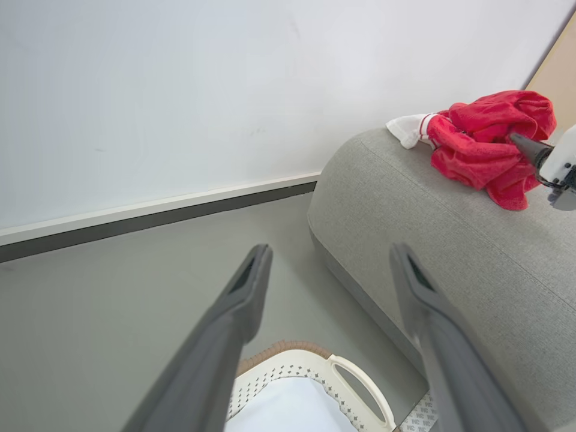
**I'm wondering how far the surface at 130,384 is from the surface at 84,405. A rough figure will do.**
60 mm or so.

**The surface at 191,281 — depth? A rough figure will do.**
Estimated at 617 mm.

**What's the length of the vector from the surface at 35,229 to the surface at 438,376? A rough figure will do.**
About 693 mm, straight-line.

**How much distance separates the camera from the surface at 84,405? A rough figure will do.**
424 mm, roughly.

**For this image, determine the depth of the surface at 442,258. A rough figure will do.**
I'd say 401 mm.

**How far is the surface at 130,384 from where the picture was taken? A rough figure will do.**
I'd estimate 454 mm.

